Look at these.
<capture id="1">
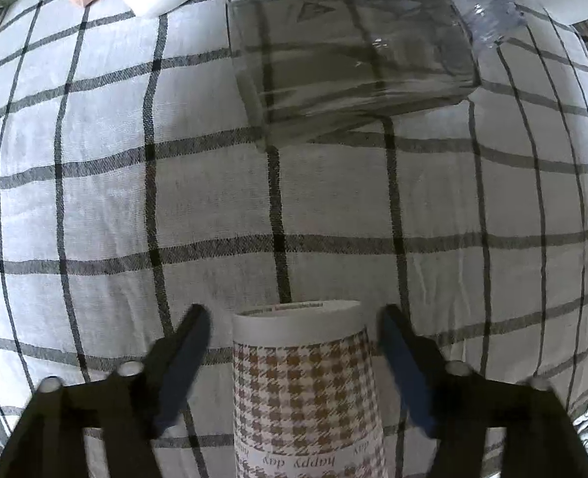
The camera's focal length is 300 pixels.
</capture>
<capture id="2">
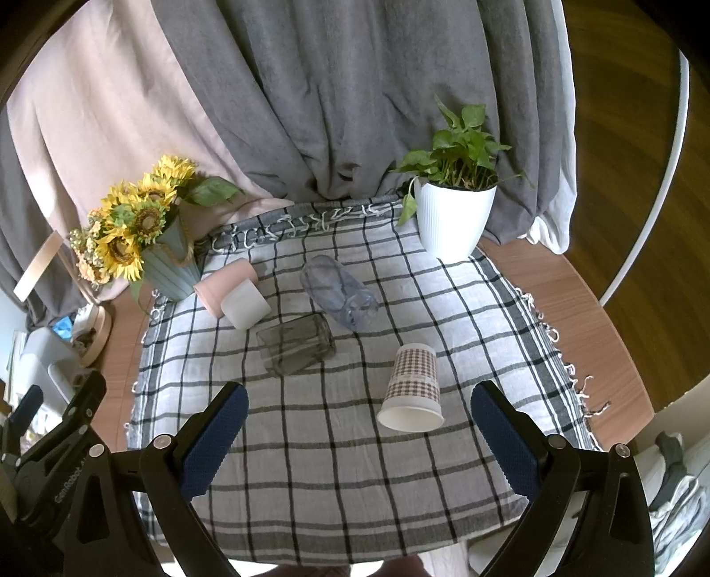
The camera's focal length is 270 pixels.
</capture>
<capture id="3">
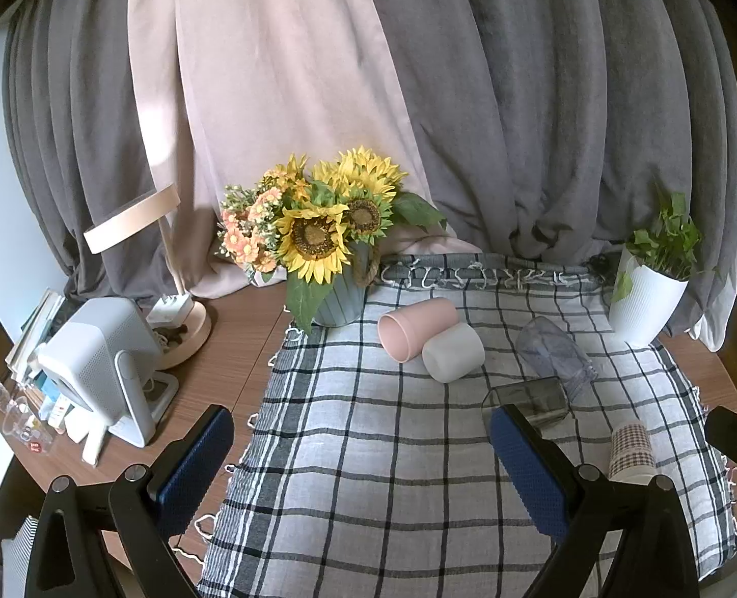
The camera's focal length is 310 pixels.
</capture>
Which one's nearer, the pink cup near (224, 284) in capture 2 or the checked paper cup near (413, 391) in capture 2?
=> The checked paper cup
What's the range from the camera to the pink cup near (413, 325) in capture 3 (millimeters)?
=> 413 millimetres
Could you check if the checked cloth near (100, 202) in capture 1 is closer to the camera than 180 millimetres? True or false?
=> True
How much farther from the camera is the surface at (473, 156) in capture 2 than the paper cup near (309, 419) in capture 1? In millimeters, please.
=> 227 millimetres
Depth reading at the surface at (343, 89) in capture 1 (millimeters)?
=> 88 millimetres
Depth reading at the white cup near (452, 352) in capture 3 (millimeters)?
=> 382 millimetres
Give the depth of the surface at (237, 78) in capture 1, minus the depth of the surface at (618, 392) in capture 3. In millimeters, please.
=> -206 millimetres
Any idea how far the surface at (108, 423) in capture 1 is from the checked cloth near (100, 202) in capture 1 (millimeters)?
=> 114 millimetres
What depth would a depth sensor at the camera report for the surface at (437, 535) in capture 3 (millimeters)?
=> 244 millimetres
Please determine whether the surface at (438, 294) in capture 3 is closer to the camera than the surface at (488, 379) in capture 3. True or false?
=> False
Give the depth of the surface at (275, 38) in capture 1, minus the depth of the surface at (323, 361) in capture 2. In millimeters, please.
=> -301 millimetres
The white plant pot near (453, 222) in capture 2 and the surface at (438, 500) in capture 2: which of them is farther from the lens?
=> The white plant pot near (453, 222) in capture 2
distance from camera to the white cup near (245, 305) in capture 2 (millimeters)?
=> 393 millimetres
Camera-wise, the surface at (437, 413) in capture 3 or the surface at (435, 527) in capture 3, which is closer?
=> The surface at (435, 527) in capture 3
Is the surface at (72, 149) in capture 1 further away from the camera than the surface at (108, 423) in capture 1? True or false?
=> True
